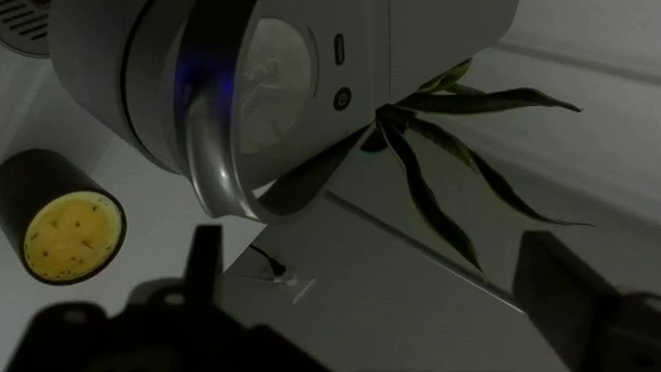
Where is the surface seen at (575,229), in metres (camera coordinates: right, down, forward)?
(0.439, 0.078, 1.080)

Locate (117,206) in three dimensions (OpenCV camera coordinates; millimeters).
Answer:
(-181, 17, 467)

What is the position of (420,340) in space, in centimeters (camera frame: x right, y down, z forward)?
(15.8, 27.6, 103.6)

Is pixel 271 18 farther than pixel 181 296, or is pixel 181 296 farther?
pixel 271 18

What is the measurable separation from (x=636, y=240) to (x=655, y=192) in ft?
0.335

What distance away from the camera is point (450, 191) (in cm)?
117.2

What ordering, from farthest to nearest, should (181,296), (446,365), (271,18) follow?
(446,365), (271,18), (181,296)

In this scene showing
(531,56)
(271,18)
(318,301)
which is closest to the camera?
(271,18)

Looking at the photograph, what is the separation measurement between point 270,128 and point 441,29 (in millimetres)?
133

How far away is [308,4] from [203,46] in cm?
6.5

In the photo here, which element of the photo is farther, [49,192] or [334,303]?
[334,303]

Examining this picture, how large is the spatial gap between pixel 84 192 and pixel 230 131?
290mm

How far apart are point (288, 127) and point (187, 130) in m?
0.073

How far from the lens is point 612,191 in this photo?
1.048 metres

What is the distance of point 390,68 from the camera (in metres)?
0.313

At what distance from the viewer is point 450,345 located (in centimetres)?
102.0

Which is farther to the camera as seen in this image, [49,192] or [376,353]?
[376,353]

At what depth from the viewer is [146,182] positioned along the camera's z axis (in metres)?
0.596

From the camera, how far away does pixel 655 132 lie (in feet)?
2.864

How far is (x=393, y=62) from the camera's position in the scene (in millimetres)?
313

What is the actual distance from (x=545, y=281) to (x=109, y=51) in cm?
19.4

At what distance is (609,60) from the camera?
0.824 m

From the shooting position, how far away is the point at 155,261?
64.8 centimetres
